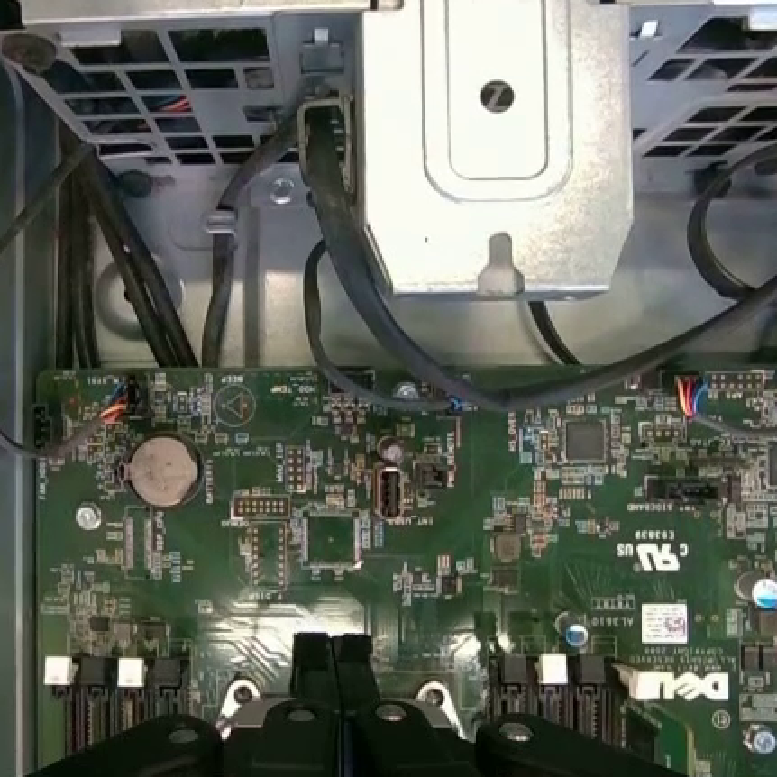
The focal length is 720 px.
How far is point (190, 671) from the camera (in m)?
0.210
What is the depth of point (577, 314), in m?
0.219
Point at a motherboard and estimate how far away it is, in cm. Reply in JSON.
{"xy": [622, 572], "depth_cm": 20.6}
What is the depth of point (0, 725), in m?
0.197
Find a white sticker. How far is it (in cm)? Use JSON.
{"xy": [662, 621], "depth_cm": 20.5}
